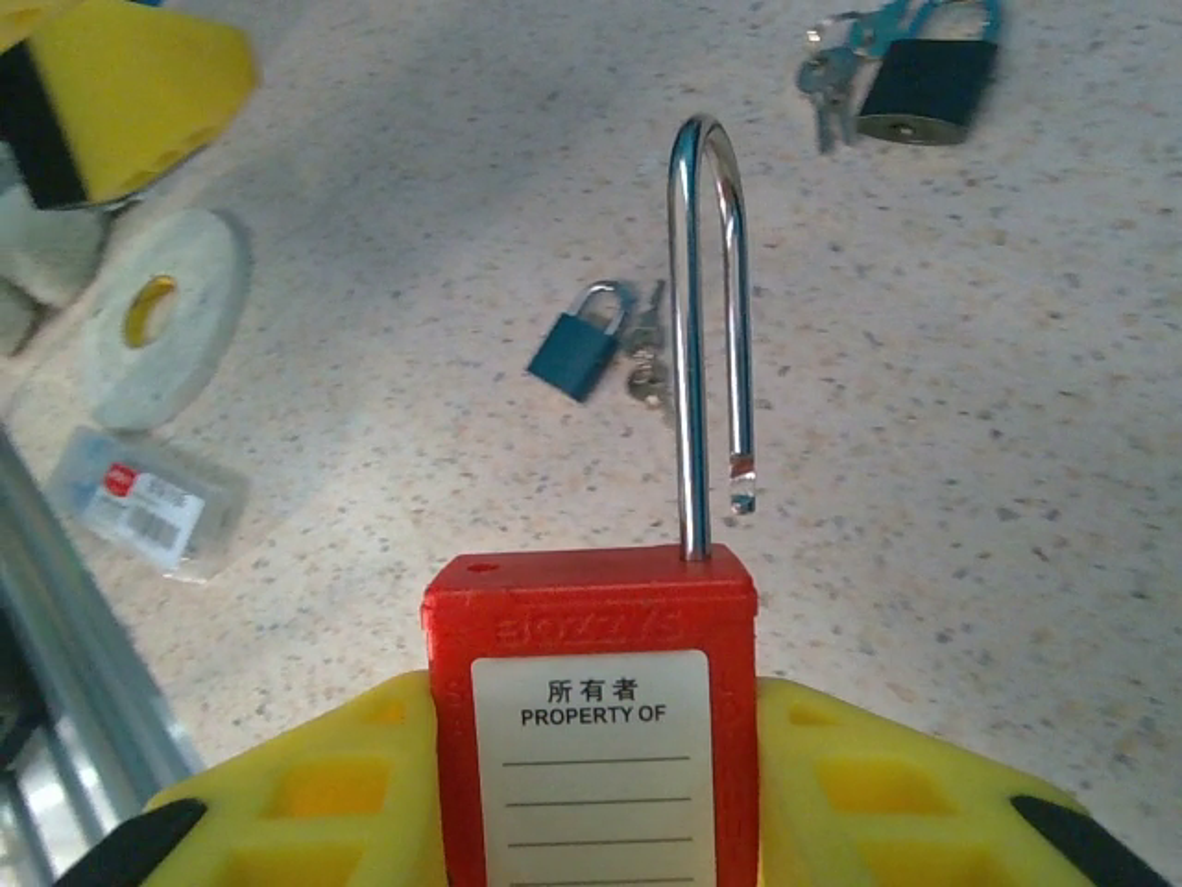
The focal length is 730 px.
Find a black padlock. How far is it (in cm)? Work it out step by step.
Position in the image: (926, 93)
Edge pixels: (889, 50), (984, 90)
Apparent span = √((984 − 889)² + (90 − 50)²) = 103 px
True span ≈ 3.2 cm
Depth = focal length × true span / apparent span = 730 × 3.2 / 103 = 22.7 cm
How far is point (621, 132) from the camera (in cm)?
27.4
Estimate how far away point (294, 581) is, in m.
0.282
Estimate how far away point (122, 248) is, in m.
0.424
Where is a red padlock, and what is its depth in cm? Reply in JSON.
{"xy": [593, 673], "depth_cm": 8.0}
